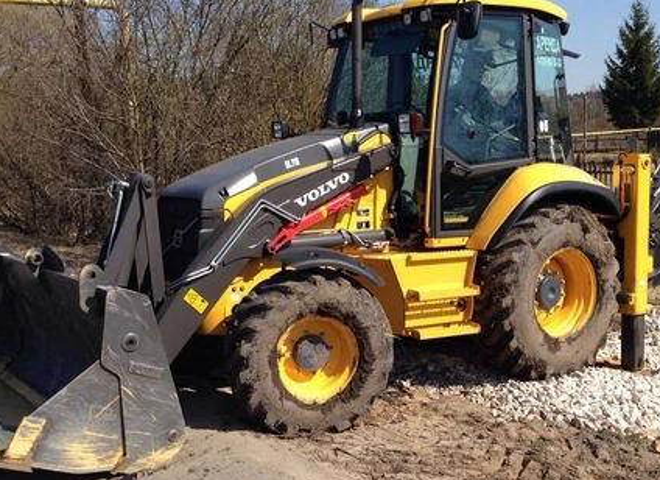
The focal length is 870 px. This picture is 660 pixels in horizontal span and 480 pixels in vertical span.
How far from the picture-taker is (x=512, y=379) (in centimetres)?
658

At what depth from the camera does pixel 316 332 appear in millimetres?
5609

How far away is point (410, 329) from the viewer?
617 cm

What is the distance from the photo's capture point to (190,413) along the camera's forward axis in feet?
19.5

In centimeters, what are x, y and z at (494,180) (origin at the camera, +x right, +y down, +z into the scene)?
(125, -46, 661)

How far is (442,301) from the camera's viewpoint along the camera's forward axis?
20.3 ft

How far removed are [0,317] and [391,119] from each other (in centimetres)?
323

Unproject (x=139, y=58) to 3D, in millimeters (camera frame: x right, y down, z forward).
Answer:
(-3045, -2900, 14023)

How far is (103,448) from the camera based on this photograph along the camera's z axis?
15.2 feet

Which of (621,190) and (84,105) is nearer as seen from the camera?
(621,190)

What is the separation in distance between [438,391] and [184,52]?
919 cm

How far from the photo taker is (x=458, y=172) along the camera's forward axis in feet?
20.8

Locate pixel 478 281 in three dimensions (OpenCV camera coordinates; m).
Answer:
(1.11, 0.31, 6.48)

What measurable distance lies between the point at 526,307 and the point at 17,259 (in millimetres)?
3674

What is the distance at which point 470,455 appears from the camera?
5207 mm

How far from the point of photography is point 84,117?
47.0 feet

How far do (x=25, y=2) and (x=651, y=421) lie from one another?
13.1m

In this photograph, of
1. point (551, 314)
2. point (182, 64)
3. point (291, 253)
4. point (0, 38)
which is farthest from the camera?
point (0, 38)

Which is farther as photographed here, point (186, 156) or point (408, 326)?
point (186, 156)

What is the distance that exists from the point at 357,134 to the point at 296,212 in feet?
2.59

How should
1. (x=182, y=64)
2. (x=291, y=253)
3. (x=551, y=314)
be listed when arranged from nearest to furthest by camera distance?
(x=291, y=253) < (x=551, y=314) < (x=182, y=64)

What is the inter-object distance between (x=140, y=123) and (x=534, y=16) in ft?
29.2

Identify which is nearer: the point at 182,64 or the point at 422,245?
the point at 422,245
